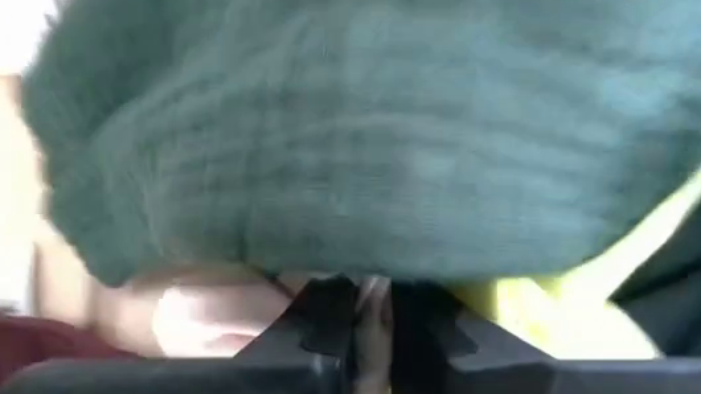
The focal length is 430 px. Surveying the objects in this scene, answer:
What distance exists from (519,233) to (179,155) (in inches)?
2.48

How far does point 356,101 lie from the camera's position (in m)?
0.065

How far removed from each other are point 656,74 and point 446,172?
0.129 feet

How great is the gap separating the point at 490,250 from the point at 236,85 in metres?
0.050

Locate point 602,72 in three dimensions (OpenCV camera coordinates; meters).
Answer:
(0.040, -0.020, 0.070)

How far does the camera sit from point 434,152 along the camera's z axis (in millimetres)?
65

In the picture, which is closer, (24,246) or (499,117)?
(499,117)

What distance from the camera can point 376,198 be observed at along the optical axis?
0.216 feet

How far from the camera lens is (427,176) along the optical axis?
0.065 m

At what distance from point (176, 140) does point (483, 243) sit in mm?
59

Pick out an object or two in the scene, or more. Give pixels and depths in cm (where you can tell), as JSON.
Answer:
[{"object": "pale pink garment", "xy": [367, 307]}, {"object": "dark green garment", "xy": [408, 132], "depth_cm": 6.5}]

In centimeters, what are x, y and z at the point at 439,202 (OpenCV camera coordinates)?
(1.3, 0.1, 6.6)

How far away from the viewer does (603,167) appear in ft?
0.246

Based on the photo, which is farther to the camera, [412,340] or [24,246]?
[24,246]

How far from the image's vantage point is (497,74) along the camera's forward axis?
0.065 meters

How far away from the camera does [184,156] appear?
80mm

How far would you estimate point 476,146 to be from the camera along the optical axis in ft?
0.218
